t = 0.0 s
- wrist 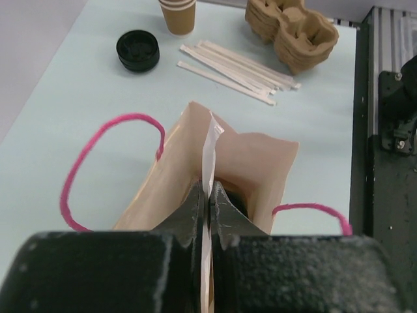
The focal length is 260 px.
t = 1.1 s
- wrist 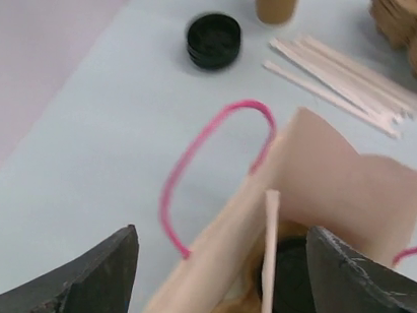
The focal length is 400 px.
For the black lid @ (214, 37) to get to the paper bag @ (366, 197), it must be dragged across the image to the right.
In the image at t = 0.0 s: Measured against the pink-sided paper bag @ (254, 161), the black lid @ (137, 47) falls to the left in the image.
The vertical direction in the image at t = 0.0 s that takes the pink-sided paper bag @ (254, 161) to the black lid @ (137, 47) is up.
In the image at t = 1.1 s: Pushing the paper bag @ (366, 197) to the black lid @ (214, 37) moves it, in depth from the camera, farther
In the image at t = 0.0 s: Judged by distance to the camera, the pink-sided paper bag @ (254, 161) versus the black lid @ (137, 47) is closer.
